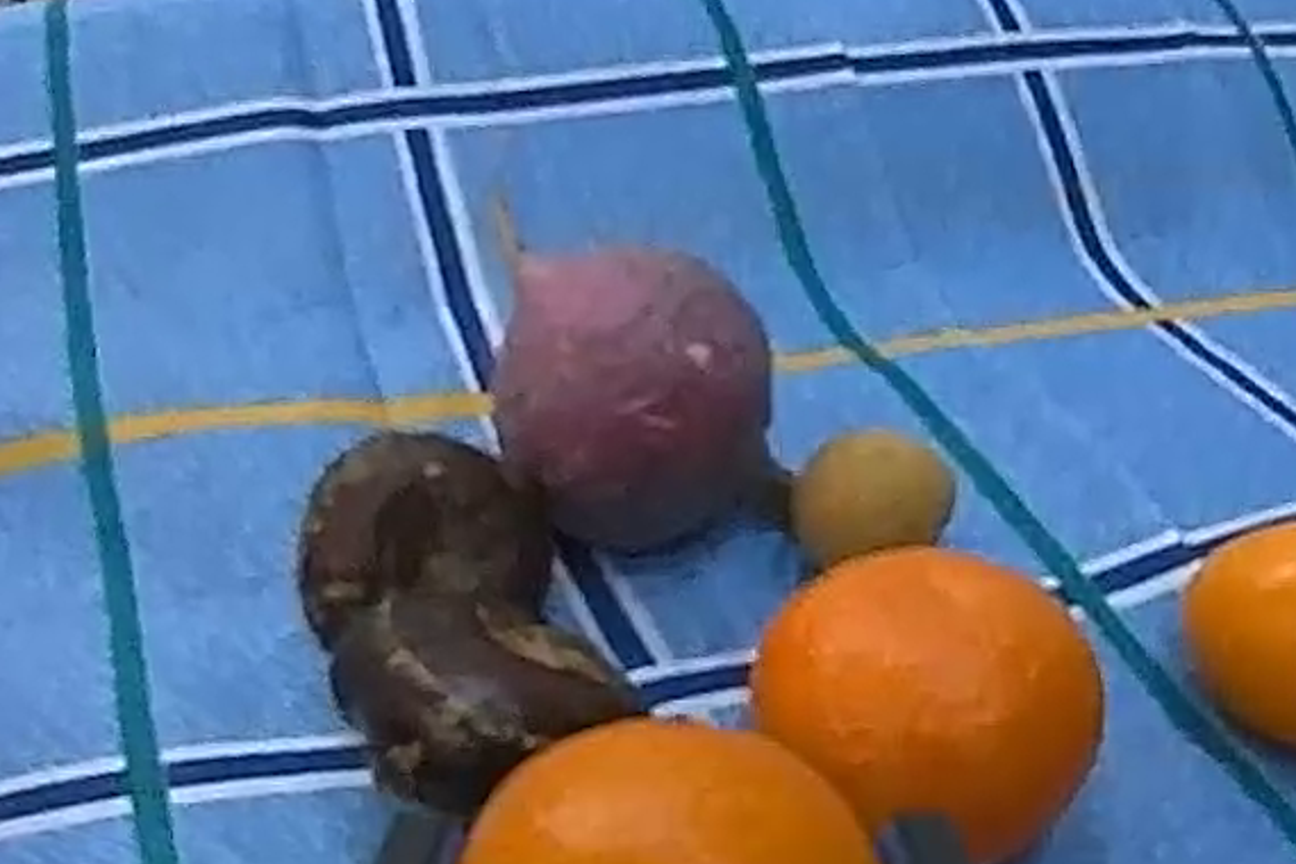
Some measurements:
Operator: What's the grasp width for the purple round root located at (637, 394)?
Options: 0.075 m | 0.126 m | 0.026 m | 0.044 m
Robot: 0.044 m
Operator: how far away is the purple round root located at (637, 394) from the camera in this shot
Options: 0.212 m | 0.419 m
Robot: 0.212 m
